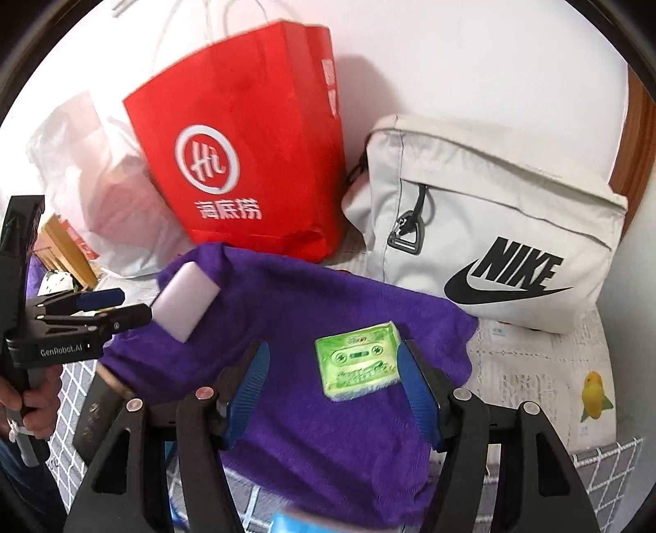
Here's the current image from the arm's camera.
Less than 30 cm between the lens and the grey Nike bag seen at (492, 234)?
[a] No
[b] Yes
[b]

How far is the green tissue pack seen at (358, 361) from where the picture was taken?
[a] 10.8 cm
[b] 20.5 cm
[b]

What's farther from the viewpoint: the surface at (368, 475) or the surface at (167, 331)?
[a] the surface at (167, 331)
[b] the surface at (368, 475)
[a]

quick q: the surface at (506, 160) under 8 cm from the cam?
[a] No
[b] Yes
[a]

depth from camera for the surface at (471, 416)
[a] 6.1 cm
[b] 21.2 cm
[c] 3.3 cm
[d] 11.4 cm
[a]

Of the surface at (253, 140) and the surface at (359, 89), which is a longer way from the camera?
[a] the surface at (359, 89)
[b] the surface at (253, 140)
[a]

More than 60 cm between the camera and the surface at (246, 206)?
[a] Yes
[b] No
[b]

